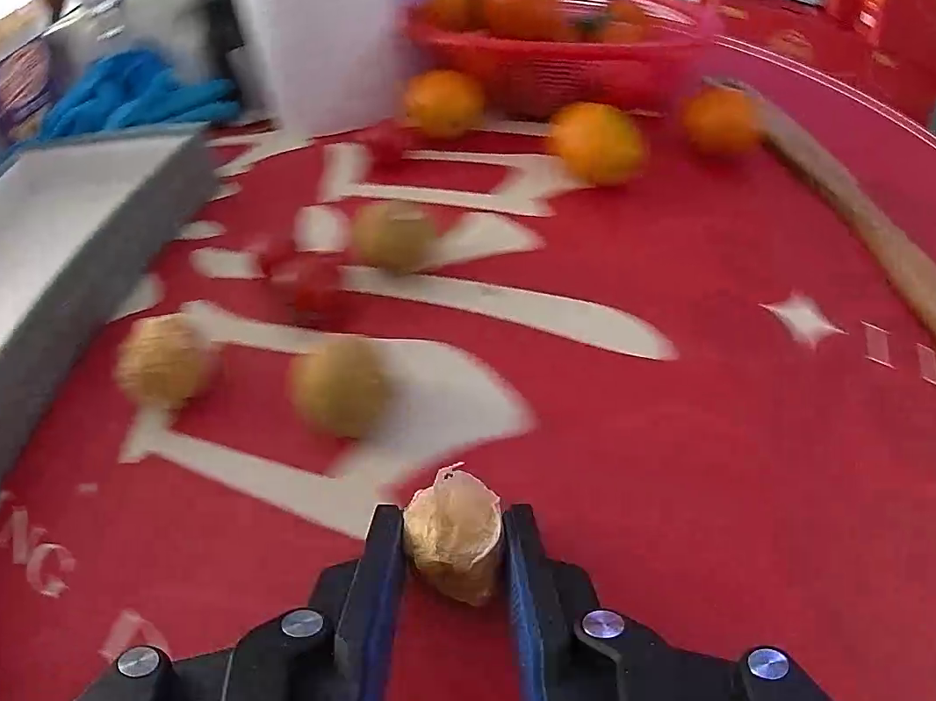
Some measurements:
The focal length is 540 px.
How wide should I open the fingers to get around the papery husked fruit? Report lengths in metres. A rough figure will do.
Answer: About 0.02 m
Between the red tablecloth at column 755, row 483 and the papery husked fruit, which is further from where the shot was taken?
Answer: The red tablecloth
